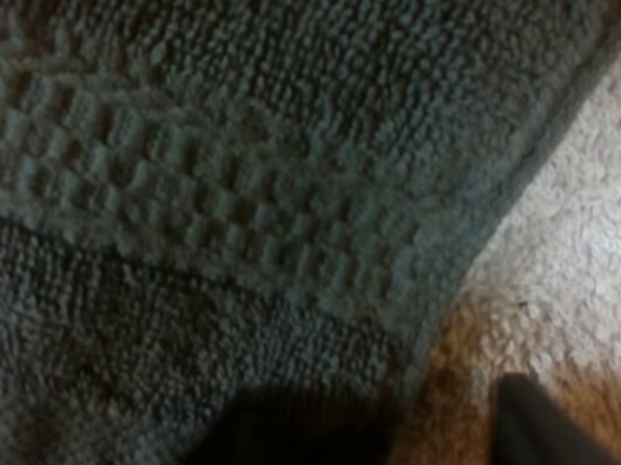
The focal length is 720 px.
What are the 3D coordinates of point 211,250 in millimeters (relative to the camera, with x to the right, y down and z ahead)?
(-12, 2, 87)

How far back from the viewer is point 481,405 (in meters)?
0.10

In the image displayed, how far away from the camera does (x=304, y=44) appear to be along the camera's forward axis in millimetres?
85

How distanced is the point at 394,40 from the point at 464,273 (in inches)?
1.25

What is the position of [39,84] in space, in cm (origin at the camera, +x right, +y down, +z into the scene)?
(-2.9, -1.6, 7.9)

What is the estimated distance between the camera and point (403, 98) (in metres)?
0.09

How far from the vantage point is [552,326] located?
0.10m

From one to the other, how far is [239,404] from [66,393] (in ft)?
0.07

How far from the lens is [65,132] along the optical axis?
8.0cm

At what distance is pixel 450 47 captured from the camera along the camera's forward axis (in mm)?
88

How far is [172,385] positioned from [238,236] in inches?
0.87

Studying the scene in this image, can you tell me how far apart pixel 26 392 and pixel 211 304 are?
24mm

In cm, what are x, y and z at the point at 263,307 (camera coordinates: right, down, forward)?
(-0.6, 0.9, 9.0)

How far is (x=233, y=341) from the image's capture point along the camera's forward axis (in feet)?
0.30

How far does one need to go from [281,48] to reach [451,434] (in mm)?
59

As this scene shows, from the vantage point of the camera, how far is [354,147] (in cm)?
8.4

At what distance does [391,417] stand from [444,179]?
3.4 centimetres

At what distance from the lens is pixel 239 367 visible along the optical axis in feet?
0.30
